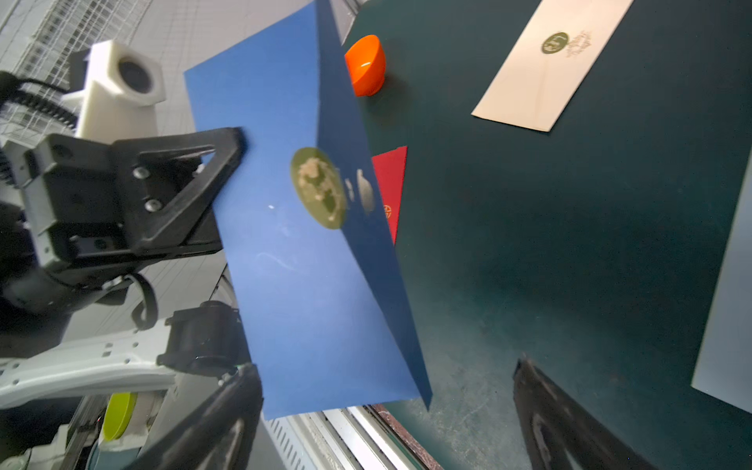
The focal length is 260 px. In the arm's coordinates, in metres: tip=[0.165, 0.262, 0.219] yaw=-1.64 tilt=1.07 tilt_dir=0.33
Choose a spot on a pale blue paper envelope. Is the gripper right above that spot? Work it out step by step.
Pale blue paper envelope: pixel (314, 268)
Going straight down, the gripper lands at: (513, 379)
Error right in the picture ≈ -0.041 m
Error up in the picture ≈ 0.048 m
Picture right, in the arm's axes = (cos(yaw), sin(yaw)) = (cos(-1.64), sin(-1.64)) = (-0.069, -0.998)
Picture up, in the arm's axes = (-sin(yaw), cos(yaw)) = (0.998, -0.069)
Move = error right · picture right + error up · picture up = -0.041 · (-0.069, -0.998) + 0.048 · (0.998, -0.069) = (0.051, 0.038) m
Goal = tip + move = (0.165, 0.262) + (0.051, 0.038) = (0.216, 0.300) m
Length of the move = √(0.051² + 0.038²) = 0.064 m
Lined up (within 0.02 m)? 0.064 ≥ 0.02, so no
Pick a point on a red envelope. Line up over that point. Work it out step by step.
Red envelope: pixel (390, 162)
Going straight down, the gripper lands at: (513, 379)
Error right in the picture ≈ -0.127 m
Error up in the picture ≈ 0.298 m
Picture right, in the arm's axes = (cos(yaw), sin(yaw)) = (cos(-1.64), sin(-1.64)) = (-0.069, -0.998)
Picture up, in the arm's axes = (-sin(yaw), cos(yaw)) = (0.998, -0.069)
Move = error right · picture right + error up · picture up = -0.127 · (-0.069, -0.998) + 0.298 · (0.998, -0.069) = (0.306, 0.106) m
Goal = tip + move = (0.165, 0.262) + (0.306, 0.106) = (0.471, 0.368) m
Length of the move = √(0.306² + 0.106²) = 0.324 m
Lined up before moving (within 0.02 m)? 0.324 ≥ 0.02, so no
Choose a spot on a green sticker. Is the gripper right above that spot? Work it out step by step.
Green sticker: pixel (557, 41)
Going straight down, the gripper lands at: (513, 379)
Error right in the picture ≈ 0.127 m
Error up in the picture ≈ 0.354 m
Picture right, in the arm's axes = (cos(yaw), sin(yaw)) = (cos(-1.64), sin(-1.64)) = (-0.069, -0.998)
Picture up, in the arm's axes = (-sin(yaw), cos(yaw)) = (0.998, -0.069)
Move = error right · picture right + error up · picture up = 0.127 · (-0.069, -0.998) + 0.354 · (0.998, -0.069) = (0.345, -0.151) m
Goal = tip + move = (0.165, 0.262) + (0.345, -0.151) = (0.510, 0.111) m
Length of the move = √(0.345² + (-0.151)²) = 0.377 m
Lined up (within 0.02 m)? 0.377 ≥ 0.02, so no
